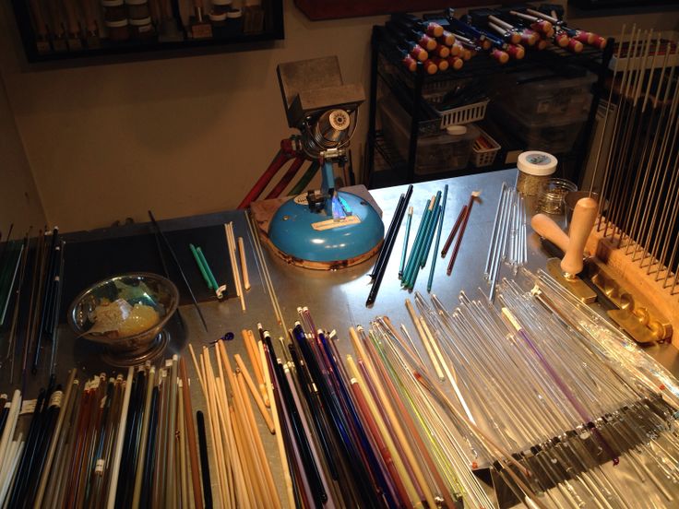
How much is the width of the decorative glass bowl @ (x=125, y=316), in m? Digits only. 0.131
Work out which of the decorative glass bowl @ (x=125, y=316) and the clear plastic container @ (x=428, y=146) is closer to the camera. decorative glass bowl
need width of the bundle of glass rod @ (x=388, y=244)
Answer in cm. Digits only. 1.7
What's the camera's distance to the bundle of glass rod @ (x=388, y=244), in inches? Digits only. 46.5
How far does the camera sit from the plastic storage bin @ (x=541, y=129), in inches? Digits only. 73.2
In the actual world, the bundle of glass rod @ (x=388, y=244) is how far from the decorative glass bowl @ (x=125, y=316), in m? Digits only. 0.389
